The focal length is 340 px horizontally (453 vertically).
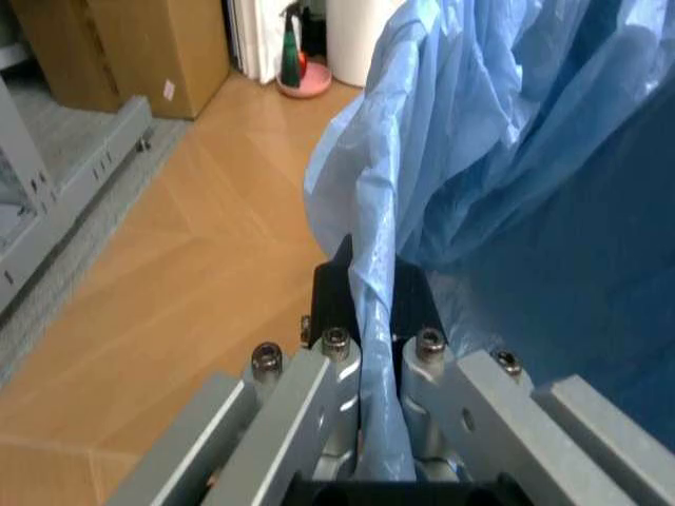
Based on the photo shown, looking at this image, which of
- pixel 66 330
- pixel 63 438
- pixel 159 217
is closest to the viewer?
pixel 63 438

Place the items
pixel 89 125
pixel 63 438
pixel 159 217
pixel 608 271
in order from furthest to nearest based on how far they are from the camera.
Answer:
pixel 89 125 > pixel 159 217 > pixel 63 438 > pixel 608 271

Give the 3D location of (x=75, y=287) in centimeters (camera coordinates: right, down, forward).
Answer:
(-55.7, 5.4, 72.1)

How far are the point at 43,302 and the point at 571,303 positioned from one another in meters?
0.89

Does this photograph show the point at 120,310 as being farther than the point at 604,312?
Yes

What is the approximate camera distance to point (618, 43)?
14.8cm

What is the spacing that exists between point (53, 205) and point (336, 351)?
2.941 feet

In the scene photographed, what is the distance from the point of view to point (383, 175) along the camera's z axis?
102 millimetres

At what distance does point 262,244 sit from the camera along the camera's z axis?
0.80 metres

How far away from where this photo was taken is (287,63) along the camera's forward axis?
4.072 ft

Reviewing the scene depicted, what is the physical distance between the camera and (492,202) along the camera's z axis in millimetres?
196

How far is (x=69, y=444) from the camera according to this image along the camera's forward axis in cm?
53.0

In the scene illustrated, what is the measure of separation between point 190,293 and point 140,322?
3.90 inches

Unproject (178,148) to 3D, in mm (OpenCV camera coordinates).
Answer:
(-490, -247, 1058)

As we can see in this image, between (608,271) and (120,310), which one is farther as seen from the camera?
(120,310)

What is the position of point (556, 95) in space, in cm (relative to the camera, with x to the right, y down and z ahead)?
(10.8, -5.8, 16.6)

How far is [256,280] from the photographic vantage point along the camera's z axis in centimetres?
73.6

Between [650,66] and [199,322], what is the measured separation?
0.68 m

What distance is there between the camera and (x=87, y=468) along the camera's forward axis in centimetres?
51.0

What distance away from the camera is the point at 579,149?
0.554 ft

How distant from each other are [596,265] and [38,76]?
181.3 cm

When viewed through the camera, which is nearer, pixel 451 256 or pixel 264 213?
pixel 451 256

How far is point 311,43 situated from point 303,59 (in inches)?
11.37
